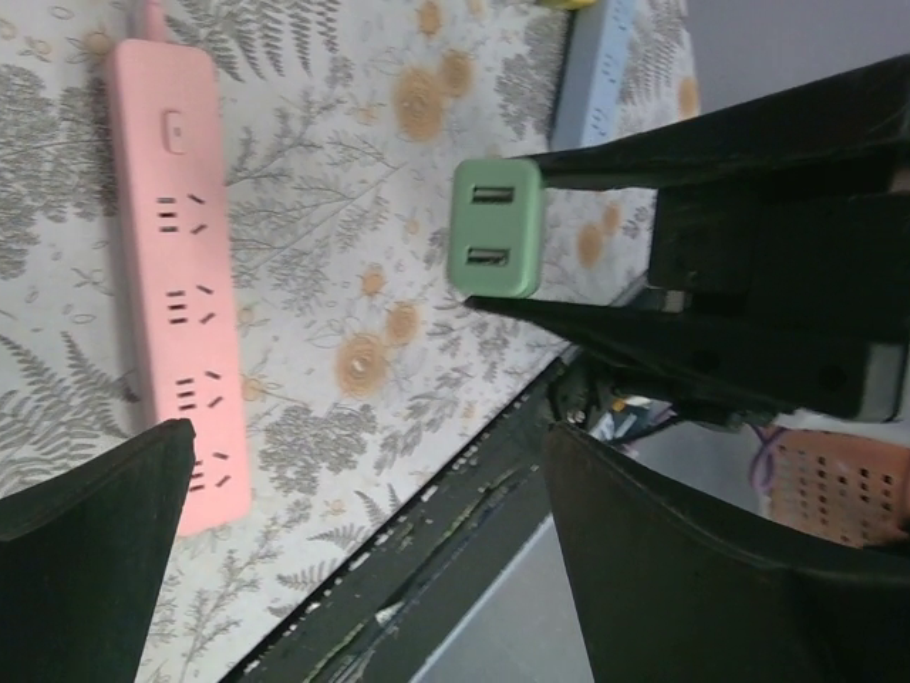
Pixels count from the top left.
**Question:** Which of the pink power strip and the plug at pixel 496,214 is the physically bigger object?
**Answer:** pink power strip

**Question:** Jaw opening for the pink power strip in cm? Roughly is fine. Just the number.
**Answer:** 5

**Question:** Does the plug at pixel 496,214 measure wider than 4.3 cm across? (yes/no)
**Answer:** no

